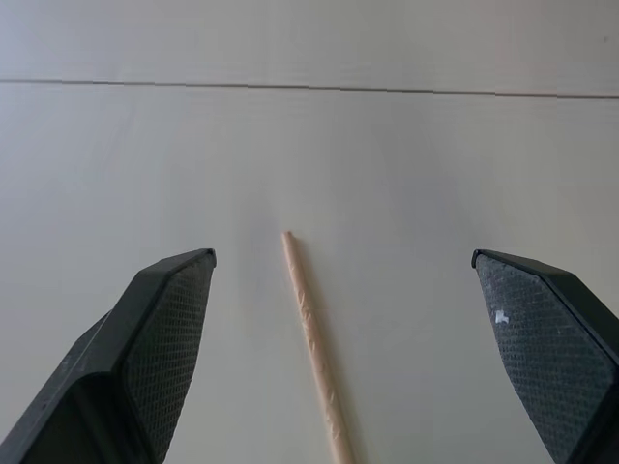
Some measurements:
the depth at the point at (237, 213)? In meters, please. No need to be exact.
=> Around 0.17 meters
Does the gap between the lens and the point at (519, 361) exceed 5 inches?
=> No
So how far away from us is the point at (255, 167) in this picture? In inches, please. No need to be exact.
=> Around 7 inches
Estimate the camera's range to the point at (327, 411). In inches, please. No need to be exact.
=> Around 5 inches
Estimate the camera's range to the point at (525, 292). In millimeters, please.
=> Around 79 millimeters
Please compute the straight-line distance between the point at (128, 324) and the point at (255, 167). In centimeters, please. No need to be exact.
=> Around 12 centimeters
